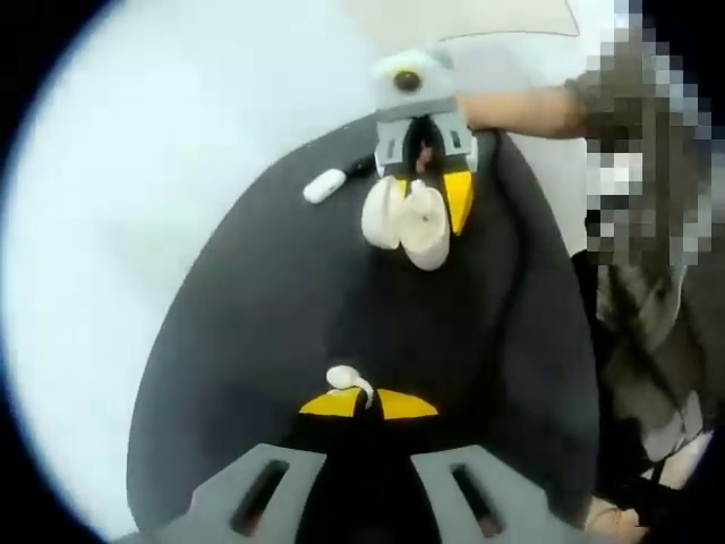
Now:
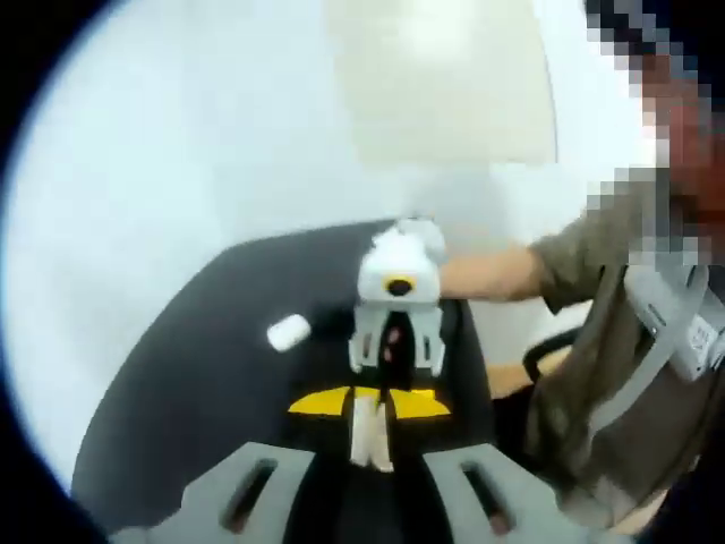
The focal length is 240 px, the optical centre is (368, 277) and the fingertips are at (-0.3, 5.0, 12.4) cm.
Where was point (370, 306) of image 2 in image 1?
[389, 116]
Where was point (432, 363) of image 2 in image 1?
[464, 150]
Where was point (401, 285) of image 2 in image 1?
[408, 77]
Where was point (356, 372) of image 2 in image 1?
[385, 173]
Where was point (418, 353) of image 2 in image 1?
[447, 144]
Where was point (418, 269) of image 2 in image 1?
[420, 57]
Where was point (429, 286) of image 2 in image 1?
[440, 76]
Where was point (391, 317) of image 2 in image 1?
[414, 126]
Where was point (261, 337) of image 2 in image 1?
[299, 202]
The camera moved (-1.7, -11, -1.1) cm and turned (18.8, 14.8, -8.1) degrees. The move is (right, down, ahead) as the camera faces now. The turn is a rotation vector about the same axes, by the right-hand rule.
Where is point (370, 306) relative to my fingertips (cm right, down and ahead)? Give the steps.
In image 1: (389, 116)
Lens distortion: too large to triangulate
Estimated depth ≈ 24.0 cm
Right of the camera = (x - centre x) * depth / focal length = (370 - 368) * 24.0 / 240 = 0.2 cm
Down from the camera = (y - centre y) * depth / focal length = (306 - 277) * 24.0 / 240 = 2.9 cm
Offset = (right, down, depth) - fingertips = (0.2, 2.9, 24.0) - (-0.3, 5.0, 12.4) = (0.5, -2.1, 11.6) cm
If I closed now, would that point be between the fingertips? no
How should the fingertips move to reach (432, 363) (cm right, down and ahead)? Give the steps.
In image 1: (464, 150)
Lens distortion: too large to triangulate
Estimated depth ≈ 20.6 cm
Right of the camera ≈ 5.9 cm
Down from the camera ≈ 7.9 cm
Offset = (right, down, depth) - fingertips = (5.9, 7.9, 20.6) - (-0.3, 5.0, 12.4) = (6.2, 2.9, 8.2) cm
If I closed now, would that point be between the fingertips? no
